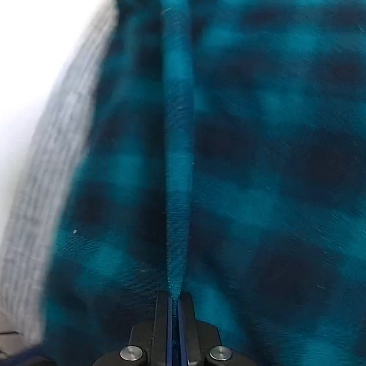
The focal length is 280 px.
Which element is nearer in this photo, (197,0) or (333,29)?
(333,29)

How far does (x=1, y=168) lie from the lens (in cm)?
39.4

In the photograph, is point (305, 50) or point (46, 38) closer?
point (305, 50)

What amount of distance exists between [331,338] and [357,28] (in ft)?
0.53

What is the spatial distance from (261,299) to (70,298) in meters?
0.14

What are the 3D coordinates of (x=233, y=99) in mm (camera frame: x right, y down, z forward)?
(29, -48, 151)

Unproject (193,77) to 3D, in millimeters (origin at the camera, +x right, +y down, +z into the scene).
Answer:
(7, -69, 170)

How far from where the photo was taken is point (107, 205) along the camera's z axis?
17.9 cm

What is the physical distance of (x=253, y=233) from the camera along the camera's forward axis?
0.13 meters

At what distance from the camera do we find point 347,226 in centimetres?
10.4

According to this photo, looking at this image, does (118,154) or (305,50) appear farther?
(118,154)

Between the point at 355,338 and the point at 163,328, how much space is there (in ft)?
0.28

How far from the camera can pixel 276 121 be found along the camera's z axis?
13.4 cm

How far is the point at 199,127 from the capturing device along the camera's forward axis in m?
0.16

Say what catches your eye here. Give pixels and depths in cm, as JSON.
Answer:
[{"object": "fleece", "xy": [322, 184], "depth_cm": 11.5}]

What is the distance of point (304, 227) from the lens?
0.379 ft

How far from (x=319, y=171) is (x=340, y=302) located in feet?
0.20

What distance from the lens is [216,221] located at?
0.14 metres
